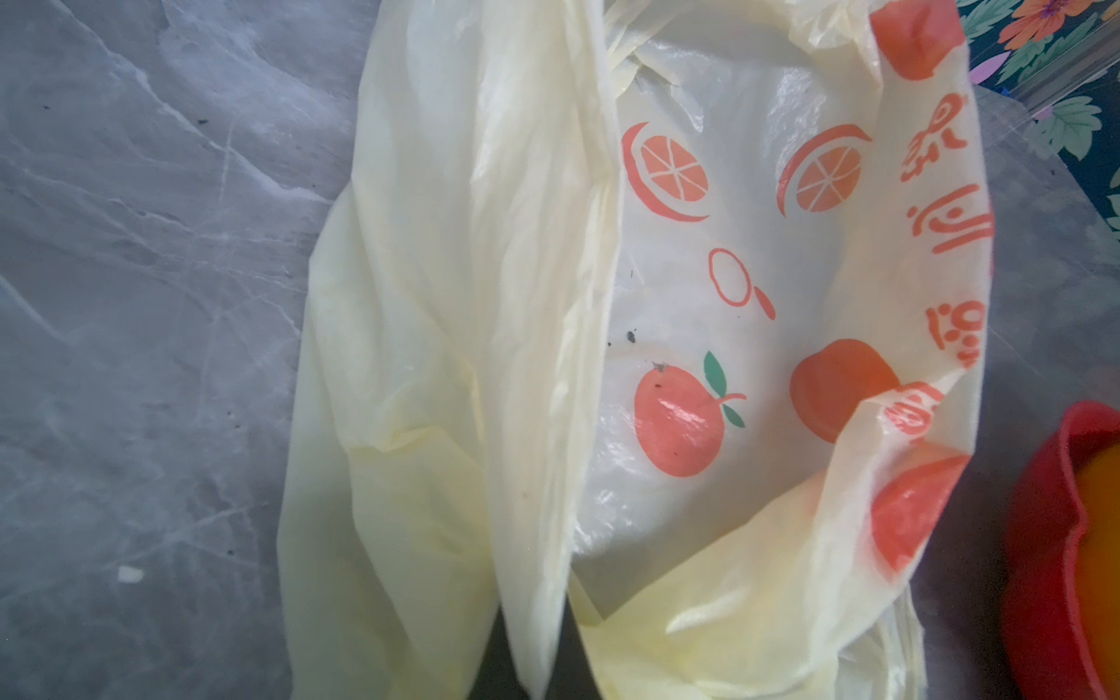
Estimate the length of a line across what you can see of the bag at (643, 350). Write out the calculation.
Physical size: about 22.7 cm
Endpoints: (302, 350), (982, 350)
Apparent size = 982 - 302 = 680 px
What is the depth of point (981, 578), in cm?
19.0
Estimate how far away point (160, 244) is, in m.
0.132
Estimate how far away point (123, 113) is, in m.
0.144
